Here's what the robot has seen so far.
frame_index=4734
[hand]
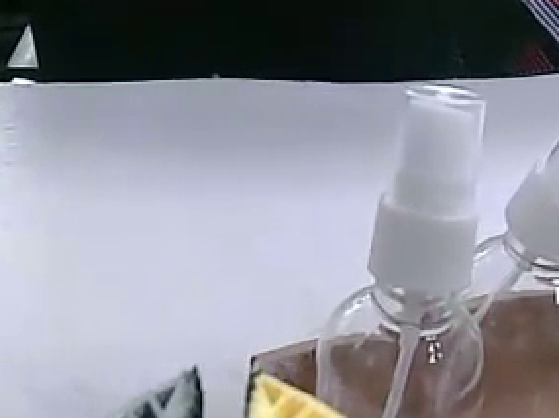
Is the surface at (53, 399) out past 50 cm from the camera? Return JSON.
{"result": false}
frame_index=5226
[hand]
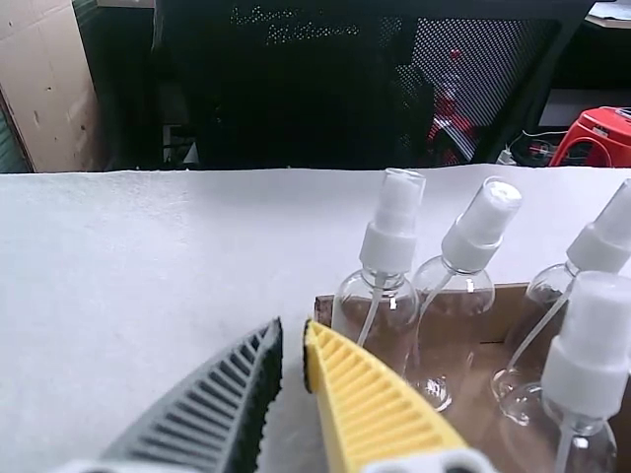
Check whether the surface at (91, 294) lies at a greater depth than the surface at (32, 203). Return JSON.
{"result": false}
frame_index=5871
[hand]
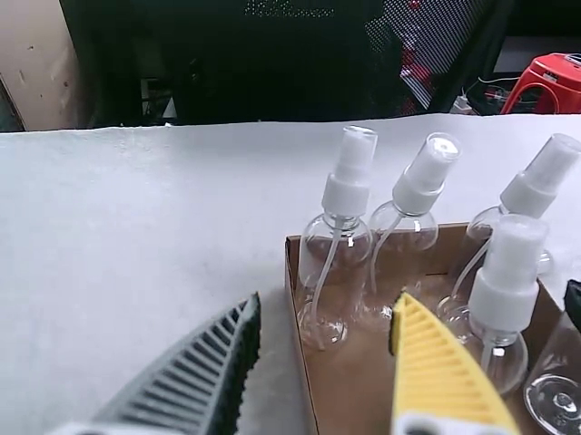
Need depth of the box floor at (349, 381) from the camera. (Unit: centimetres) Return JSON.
{"result_cm": 27.0}
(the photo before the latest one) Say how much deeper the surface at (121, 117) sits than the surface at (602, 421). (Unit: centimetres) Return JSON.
{"result_cm": 135.7}
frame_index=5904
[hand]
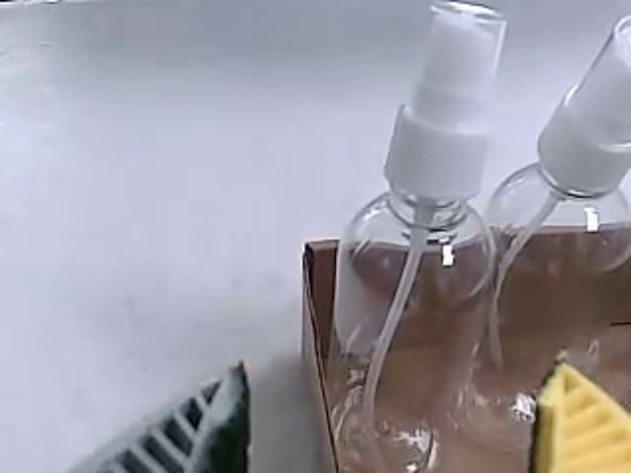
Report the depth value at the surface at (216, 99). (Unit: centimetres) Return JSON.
{"result_cm": 44.2}
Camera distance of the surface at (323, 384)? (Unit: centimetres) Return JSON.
{"result_cm": 26.4}
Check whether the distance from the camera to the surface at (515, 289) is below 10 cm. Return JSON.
{"result": false}
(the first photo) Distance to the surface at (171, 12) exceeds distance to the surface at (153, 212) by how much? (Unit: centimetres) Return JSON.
{"result_cm": 19.9}
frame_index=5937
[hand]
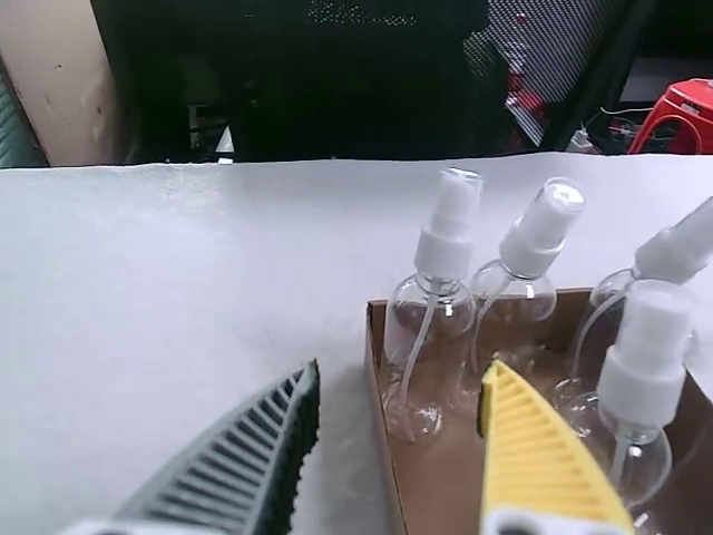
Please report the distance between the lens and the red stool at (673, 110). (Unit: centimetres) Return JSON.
{"result_cm": 156.2}
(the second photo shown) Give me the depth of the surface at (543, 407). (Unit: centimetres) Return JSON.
{"result_cm": 15.5}
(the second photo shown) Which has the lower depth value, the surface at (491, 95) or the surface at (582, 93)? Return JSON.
{"result": "surface at (491, 95)"}
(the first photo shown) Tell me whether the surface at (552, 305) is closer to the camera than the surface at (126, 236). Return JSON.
{"result": true}
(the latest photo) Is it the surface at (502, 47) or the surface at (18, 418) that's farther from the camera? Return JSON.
{"result": "surface at (502, 47)"}
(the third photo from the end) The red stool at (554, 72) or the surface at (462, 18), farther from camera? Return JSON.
{"result": "red stool at (554, 72)"}
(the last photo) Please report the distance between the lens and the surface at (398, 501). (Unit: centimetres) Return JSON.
{"result_cm": 20.6}
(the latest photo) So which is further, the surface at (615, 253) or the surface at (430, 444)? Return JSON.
{"result": "surface at (615, 253)"}
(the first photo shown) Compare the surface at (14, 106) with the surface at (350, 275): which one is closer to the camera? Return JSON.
{"result": "surface at (350, 275)"}
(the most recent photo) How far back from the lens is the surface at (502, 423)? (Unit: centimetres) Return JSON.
{"result_cm": 10.5}
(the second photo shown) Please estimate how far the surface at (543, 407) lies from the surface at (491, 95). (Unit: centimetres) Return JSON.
{"result_cm": 49.7}
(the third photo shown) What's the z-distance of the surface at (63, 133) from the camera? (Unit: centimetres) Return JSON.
{"result_cm": 48.9}
